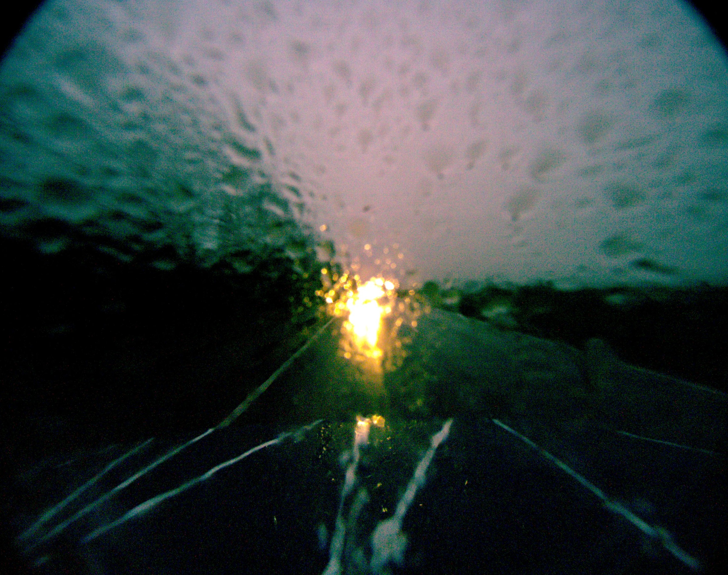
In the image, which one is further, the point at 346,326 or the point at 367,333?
the point at 346,326

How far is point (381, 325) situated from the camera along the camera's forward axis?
11.1m

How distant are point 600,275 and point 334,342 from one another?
6.72 meters

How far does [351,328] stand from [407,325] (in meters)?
2.45

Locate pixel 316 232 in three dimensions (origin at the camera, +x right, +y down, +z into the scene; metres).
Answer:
(-7.69, -9.07, 40.21)

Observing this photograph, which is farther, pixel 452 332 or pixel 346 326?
pixel 346 326

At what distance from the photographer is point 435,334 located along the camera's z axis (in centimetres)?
903

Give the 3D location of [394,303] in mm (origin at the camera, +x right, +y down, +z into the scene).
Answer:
(2915, 1339, 25340)

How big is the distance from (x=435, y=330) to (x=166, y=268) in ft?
41.4

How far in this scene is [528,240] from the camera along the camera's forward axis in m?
2.20

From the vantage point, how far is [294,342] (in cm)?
871

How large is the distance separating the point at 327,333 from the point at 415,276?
7.49m

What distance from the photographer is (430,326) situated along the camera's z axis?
10733mm

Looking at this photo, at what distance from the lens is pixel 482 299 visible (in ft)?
151

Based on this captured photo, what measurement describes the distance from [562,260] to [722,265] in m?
0.90

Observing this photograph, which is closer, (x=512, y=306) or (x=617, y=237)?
(x=617, y=237)

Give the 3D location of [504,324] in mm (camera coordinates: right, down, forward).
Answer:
(6229, 1546, 11489)

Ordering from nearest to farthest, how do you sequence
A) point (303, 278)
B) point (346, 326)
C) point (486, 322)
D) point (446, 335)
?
point (446, 335)
point (346, 326)
point (486, 322)
point (303, 278)

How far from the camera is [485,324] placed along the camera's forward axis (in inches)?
473

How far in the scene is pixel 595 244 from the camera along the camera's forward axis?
80.4 inches

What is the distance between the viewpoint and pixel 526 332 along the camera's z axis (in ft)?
32.5

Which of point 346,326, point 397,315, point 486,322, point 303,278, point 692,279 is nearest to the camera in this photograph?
point 692,279

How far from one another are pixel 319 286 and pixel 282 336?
3946cm
